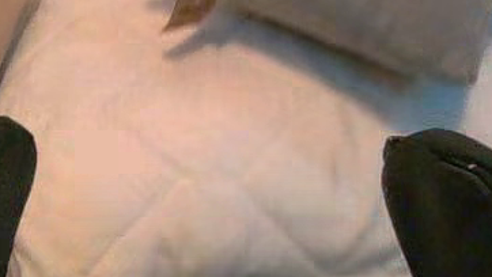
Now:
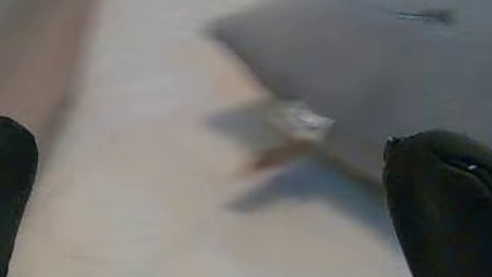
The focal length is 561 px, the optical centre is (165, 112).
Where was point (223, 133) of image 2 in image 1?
[159, 11]
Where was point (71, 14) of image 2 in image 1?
out of view
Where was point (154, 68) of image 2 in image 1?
out of view
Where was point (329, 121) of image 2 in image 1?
out of view
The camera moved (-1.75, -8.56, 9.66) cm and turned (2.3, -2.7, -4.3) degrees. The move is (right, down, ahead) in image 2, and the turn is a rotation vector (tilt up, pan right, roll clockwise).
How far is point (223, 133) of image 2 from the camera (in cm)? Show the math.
In image 1: (159, 11)
Lens distortion: small
Without the rotation = (159, 11) rotated by (-2.3, 2.7, 4.3) degrees = (192, 35)
Shift in y = 35 − 133 = -98 px
Pixels from centre = 35 − 112 = -77 px
Depth = (focal length × move down − pixels from centre × move ahead) ÷ shift = (561 × (-8.56) − (-77) × 9.66) ÷ (-98) = (-4802.16 − (-743.82)) ÷ (-98) = -4058.34 ÷ (-98) = 41.4 cm
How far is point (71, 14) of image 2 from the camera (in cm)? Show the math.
In image 1: out of view, so can't triangulate
Depth ≈ 55.0 cm
